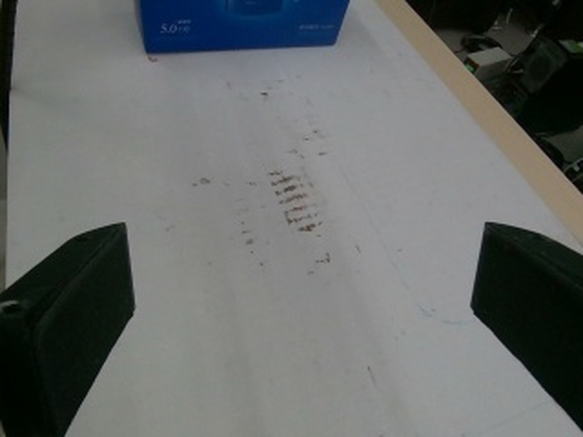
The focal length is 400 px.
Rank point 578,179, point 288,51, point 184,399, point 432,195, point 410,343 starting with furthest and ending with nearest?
1. point 578,179
2. point 288,51
3. point 432,195
4. point 410,343
5. point 184,399

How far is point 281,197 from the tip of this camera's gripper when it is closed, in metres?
0.26

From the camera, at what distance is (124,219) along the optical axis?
324mm

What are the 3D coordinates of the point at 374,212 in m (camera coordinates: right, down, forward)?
(0.078, -0.006, 0.381)

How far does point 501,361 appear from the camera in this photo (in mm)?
319

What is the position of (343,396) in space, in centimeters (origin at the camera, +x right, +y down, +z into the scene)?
(3.6, 12.5, 28.1)

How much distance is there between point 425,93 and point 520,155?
0.14 m

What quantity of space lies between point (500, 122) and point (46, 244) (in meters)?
0.54

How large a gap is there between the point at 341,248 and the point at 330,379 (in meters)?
0.11

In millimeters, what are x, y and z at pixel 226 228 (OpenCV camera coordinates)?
(-56, 9, 339)

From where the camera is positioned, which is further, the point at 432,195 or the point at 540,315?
the point at 432,195

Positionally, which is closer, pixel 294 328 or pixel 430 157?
pixel 294 328

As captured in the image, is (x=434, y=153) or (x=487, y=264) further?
(x=434, y=153)

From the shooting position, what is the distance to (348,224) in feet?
1.20

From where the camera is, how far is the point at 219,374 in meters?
0.27

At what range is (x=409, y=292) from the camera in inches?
13.34

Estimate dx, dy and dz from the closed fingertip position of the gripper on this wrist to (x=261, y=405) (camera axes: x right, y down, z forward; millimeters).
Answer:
(-22, 118, 153)

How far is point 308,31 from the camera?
1.630 feet

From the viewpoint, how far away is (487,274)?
0.10 metres

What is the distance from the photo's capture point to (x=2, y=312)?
5.8cm

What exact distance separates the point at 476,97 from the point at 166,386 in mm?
526

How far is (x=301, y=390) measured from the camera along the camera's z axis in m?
0.28

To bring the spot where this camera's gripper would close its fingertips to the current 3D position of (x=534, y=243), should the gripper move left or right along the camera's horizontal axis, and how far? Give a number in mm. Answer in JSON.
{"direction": "right", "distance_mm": 50}

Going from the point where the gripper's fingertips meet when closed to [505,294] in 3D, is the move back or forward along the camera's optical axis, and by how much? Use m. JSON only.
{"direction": "back", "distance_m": 0.021}

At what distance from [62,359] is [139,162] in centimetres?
32.3

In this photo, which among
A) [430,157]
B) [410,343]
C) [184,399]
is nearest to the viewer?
[184,399]

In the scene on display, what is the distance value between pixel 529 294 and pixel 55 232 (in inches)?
12.80
